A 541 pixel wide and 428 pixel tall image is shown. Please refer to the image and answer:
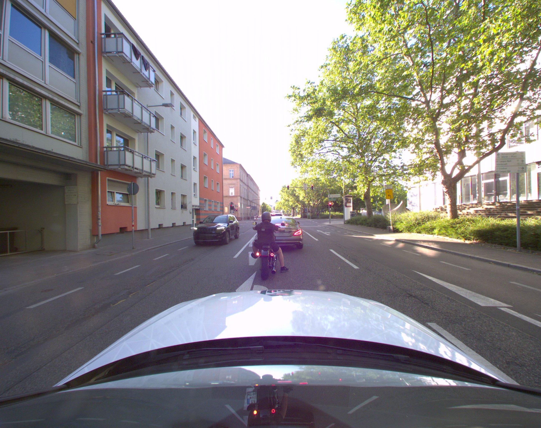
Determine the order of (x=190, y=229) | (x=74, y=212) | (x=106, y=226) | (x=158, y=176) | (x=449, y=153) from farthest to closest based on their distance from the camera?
(x=190, y=229)
(x=158, y=176)
(x=449, y=153)
(x=106, y=226)
(x=74, y=212)

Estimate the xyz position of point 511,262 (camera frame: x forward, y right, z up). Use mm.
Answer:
(5986, 7025, -1442)

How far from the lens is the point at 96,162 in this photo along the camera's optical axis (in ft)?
31.6

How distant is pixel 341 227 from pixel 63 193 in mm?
20959

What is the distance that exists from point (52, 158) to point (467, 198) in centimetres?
3630

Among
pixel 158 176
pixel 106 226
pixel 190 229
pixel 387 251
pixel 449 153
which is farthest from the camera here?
pixel 190 229

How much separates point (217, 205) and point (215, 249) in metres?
20.3

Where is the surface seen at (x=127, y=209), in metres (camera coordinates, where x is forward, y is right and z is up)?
(11.47, -8.35, 0.18)

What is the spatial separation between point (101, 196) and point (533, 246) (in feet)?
58.1

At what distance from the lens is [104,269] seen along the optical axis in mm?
6415

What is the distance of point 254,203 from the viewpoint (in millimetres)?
75871

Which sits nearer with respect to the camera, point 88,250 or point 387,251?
point 387,251

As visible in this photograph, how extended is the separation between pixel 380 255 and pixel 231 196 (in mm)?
43832

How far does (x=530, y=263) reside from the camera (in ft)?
19.0

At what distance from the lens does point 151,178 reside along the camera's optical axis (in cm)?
1374

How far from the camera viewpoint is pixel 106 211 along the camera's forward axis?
10.1 meters

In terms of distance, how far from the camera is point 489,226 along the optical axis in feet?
28.4

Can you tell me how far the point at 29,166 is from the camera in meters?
7.33

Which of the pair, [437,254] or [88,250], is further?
[88,250]

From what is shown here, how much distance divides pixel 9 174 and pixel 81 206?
234 centimetres

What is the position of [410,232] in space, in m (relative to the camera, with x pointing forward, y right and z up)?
(13.39, 9.01, -1.27)

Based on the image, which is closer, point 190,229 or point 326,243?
point 326,243

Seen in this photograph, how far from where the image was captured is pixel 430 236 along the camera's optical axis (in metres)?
11.2
